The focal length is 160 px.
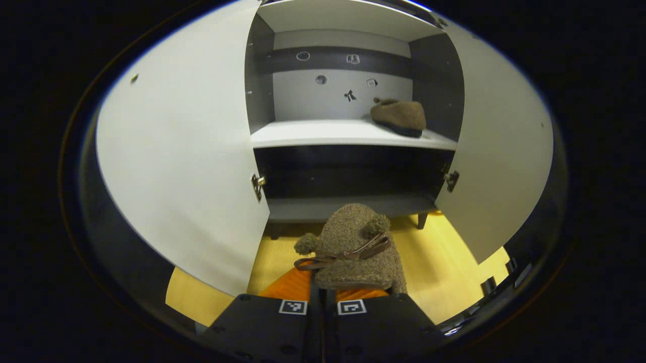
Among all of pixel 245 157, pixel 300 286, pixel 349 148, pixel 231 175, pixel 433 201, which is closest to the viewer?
pixel 300 286

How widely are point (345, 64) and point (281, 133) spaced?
37.3cm

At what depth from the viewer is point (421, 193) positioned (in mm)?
427

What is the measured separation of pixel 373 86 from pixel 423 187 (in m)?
0.421

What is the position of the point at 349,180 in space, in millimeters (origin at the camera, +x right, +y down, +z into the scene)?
(86, -12, 507)

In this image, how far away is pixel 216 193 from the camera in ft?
0.573

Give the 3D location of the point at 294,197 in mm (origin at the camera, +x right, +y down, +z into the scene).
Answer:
(-76, 44, 430)

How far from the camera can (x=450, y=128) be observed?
30.5 centimetres

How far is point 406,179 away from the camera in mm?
503

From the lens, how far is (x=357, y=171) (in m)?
0.559

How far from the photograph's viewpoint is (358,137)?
28.3 centimetres

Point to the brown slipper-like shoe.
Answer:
(353, 252)

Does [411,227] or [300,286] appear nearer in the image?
[300,286]

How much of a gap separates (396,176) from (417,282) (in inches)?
15.76

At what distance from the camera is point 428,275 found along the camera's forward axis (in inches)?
11.48

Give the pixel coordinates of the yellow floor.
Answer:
[444,272]

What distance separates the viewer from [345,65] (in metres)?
0.394

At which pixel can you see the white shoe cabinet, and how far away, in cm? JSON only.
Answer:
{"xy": [353, 133], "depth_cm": 30.9}

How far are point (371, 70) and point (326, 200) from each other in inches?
20.36

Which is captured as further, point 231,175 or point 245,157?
point 245,157
